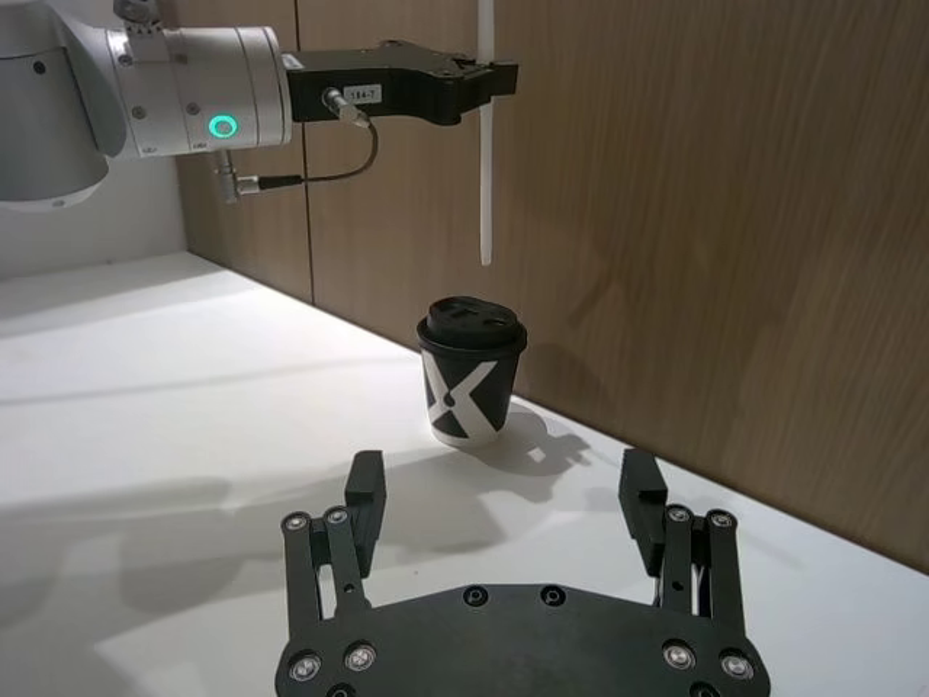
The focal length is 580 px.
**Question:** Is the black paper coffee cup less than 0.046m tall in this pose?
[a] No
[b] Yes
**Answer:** [a]

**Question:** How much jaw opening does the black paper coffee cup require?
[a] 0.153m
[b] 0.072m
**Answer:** [b]

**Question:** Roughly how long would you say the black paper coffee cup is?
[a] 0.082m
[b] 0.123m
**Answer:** [b]

